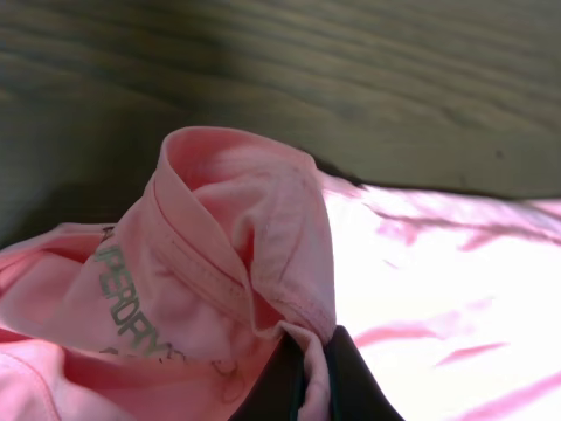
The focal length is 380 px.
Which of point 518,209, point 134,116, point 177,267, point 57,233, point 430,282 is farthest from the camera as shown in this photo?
point 518,209

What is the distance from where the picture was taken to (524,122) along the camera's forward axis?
0.874 ft

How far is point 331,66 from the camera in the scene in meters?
0.224

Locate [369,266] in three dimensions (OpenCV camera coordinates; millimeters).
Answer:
(51, 32, 214)

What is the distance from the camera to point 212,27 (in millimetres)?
205

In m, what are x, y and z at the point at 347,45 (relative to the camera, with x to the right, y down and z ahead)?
(0.041, -0.100, 0.227)

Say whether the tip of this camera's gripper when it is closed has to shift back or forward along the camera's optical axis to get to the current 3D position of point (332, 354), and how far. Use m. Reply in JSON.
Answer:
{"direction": "back", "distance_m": 0.020}

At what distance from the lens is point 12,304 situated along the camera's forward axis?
154 mm

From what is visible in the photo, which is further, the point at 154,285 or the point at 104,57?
the point at 104,57

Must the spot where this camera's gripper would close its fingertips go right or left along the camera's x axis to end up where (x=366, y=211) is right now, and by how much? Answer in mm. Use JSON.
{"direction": "right", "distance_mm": 43}

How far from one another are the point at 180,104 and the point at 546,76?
270 millimetres

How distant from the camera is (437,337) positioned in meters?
0.230

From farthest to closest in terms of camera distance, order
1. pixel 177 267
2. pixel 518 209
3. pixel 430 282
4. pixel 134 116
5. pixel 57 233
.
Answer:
1. pixel 518 209
2. pixel 430 282
3. pixel 134 116
4. pixel 57 233
5. pixel 177 267

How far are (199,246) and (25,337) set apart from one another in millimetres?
83

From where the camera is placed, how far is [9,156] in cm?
18.0

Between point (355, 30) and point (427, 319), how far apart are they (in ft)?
0.600

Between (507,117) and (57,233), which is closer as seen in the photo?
(57,233)

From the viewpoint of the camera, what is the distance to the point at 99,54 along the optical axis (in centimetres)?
19.0

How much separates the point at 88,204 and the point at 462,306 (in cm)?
22.1

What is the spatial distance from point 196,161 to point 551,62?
0.291 m

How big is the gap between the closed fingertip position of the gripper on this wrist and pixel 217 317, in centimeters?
4.5

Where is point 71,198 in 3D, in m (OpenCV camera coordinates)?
(-0.098, -0.006, 0.186)

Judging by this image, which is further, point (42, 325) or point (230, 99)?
point (230, 99)

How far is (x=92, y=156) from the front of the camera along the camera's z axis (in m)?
0.189

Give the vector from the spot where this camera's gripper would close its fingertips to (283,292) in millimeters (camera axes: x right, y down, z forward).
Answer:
(-5, -13, 2)

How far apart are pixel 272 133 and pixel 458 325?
0.166 metres

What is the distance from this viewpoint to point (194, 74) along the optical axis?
202mm
